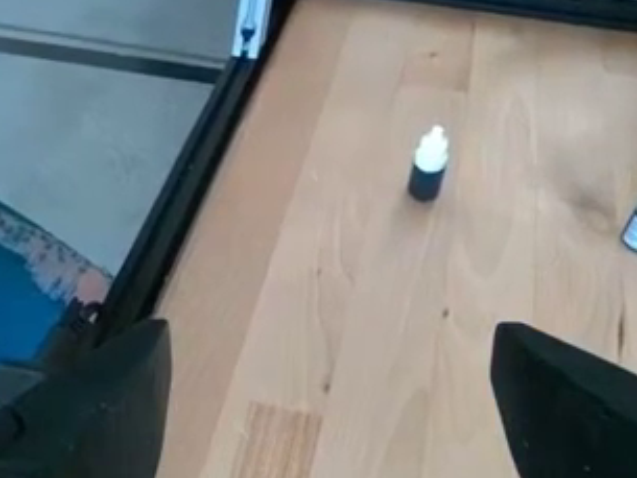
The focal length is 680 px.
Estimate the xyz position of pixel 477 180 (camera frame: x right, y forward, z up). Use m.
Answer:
(0.096, 0.422, 0.036)

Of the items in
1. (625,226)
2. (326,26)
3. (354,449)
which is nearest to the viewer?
(354,449)

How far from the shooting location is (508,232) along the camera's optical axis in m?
0.395

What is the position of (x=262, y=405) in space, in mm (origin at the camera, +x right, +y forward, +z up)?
(-27, 318, -78)

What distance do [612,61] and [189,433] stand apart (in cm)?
40.2

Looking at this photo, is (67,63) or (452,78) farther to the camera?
(67,63)

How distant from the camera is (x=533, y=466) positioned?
96mm

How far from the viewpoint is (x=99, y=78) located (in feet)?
5.937

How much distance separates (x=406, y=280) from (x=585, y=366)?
28.1 cm

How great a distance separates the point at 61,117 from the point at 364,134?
1.450 m

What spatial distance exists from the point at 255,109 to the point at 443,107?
128 mm

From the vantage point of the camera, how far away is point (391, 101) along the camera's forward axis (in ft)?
1.543

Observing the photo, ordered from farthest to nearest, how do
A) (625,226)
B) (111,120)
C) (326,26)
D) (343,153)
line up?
(111,120) → (326,26) → (343,153) → (625,226)

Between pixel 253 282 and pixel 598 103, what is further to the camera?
pixel 598 103

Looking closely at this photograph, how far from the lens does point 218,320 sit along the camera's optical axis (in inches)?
13.73

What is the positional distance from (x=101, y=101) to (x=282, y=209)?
4.909 feet

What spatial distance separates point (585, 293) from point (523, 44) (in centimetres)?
23.0

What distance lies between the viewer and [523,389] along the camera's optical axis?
0.098 metres

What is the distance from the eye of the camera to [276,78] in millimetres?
484

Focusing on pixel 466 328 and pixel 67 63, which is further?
pixel 67 63

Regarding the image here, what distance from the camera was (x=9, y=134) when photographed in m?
1.649

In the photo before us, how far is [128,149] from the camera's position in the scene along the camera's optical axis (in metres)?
1.630

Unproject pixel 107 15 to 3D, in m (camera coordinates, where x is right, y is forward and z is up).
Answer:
(-0.641, 2.014, 0.678)
